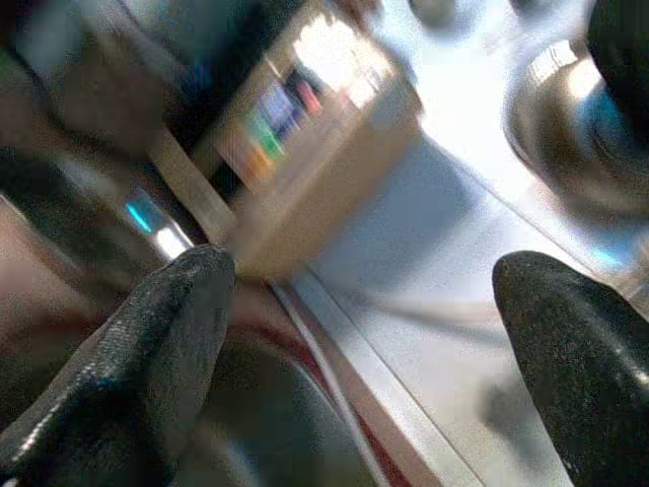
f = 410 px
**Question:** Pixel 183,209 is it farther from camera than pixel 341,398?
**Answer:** yes

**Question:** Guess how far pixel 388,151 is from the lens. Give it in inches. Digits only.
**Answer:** 18.1

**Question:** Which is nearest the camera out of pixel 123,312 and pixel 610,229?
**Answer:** pixel 123,312

